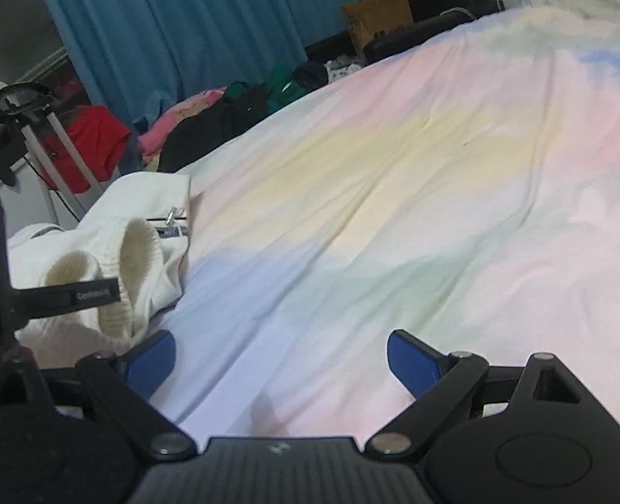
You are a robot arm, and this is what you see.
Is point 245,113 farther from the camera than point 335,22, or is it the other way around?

Point 335,22.

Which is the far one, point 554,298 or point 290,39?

Point 290,39.

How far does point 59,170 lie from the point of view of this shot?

1.19 metres.

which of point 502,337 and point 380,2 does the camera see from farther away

Point 380,2.

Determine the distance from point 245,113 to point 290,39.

0.72 metres.

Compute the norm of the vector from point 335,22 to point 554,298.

1.94 metres.

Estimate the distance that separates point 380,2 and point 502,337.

1.74 metres.

